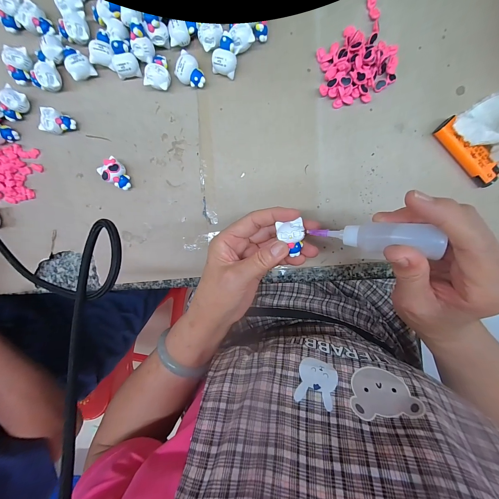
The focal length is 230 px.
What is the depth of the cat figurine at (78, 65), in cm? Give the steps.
Edges: (65, 47), (88, 79)
Physical span ≈ 4.3 cm
Span in the image = √((88 − 65)² + (79 − 47)²) = 39 px
Distance from the camera = focal length × physical span ÷ span in the image = 230 × 4.3 ÷ 39 = 25.4 cm
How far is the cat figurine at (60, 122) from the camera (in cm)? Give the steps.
Edges: (38, 125), (77, 125)
Physical span ≈ 4.4 cm
Span in the image = 77 − 38 = 39 px
Distance from the camera = focal length × physical span ÷ span in the image = 230 × 4.4 ÷ 39 = 25.9 cm
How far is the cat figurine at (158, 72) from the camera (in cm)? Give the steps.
Edges: (158, 54), (158, 90)
Physical span ≈ 3.9 cm
Span in the image = 90 − 54 = 36 px
Distance from the camera = focal length × physical span ÷ span in the image = 230 × 3.9 ÷ 36 = 24.9 cm
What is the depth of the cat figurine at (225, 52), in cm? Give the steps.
Edges: (224, 30), (224, 76)
Physical span ≈ 4.7 cm
Span in the image = 76 − 30 = 46 px
Distance from the camera = focal length × physical span ÷ span in the image = 230 × 4.7 ÷ 46 = 23.5 cm
